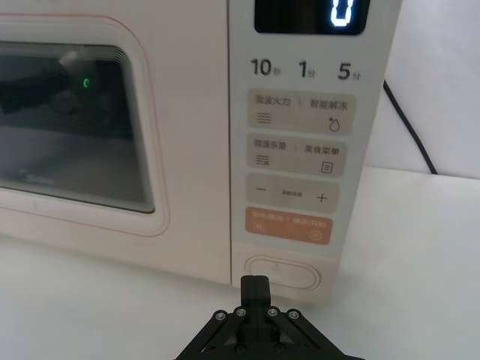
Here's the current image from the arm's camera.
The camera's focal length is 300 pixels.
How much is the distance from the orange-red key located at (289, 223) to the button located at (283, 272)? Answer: Approximately 4.9 centimetres
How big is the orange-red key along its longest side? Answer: Approximately 5.9 centimetres
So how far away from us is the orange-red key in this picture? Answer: Approximately 20.5 centimetres
